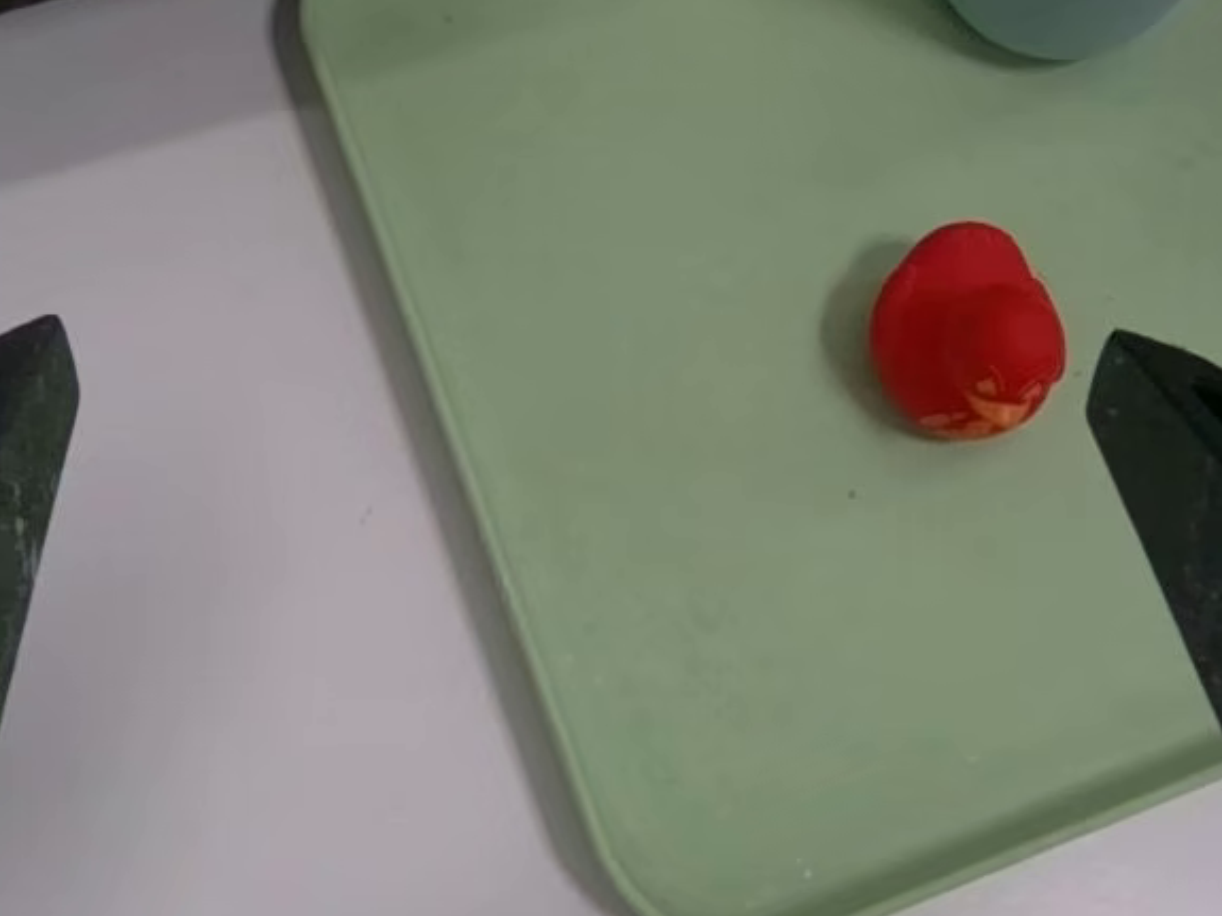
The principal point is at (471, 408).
Prompt: Along the camera axes (x right, y up, z backward), how far is the toy from the camera in each direction? Give signed values in millimeters.
Response: (109, 17, -299)

